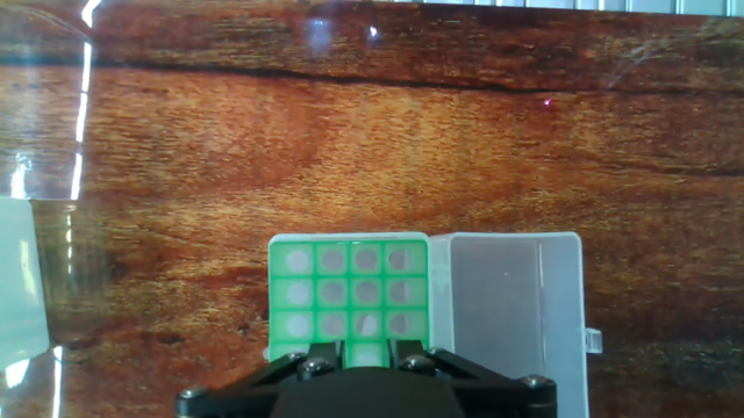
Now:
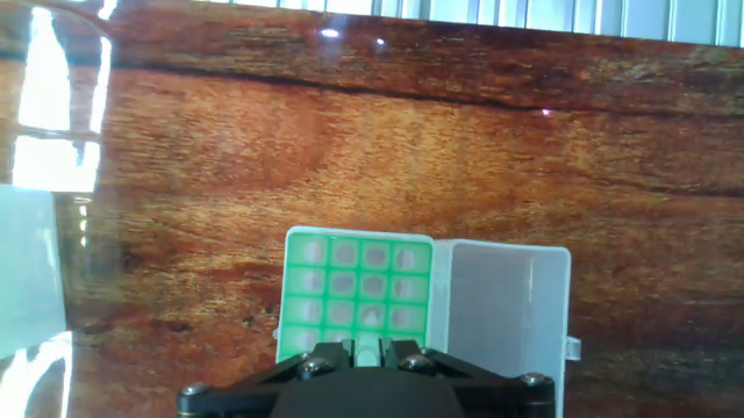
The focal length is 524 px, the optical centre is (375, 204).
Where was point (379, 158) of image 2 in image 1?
[375, 150]
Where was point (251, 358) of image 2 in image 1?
[248, 368]
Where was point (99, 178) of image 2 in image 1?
[80, 183]
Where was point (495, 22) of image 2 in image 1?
[493, 2]
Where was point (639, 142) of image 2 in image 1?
[651, 121]
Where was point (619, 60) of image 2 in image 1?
[625, 37]
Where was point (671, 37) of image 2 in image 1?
[680, 10]
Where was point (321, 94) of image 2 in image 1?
[311, 85]
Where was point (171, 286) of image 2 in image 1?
[160, 295]
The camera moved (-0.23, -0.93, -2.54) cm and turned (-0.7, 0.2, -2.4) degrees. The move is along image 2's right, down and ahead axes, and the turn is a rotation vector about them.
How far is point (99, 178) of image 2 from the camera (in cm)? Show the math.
In image 1: (80, 183)
Lens distortion: small
Corrected for the turn = (80, 183) rotated by (0.7, -0.2, 2.4) degrees = (79, 164)
Disparity in x = 79 - 99 = -20 px
Pixels from centre = 79 - 375 = -296 px
Depth = (focal length * move right - pixels from centre * move ahead) / disparity = (524 * (-0.23) - (-296) * (-2.54)) / (-20) = (-120.52 - 751.84) / (-20) = -872.36 / (-20) = 43.6 cm
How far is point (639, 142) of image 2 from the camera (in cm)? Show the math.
In image 1: (651, 121)
Lens distortion: small
Corrected for the turn = (651, 121) rotated by (0.7, -0.2, 2.4) degrees = (653, 126)
Disparity in y = 126 - 142 = -16 px
Pixels from centre = 126 - 204 = -78 px
Depth = (focal length * move down - pixels from centre * move ahead) / disparity = (524 * (-0.93) - (-78) * (-2.54)) / (-16) = (-487.32 - 198.12) / (-16) = -685.44 / (-16) = 42.8 cm
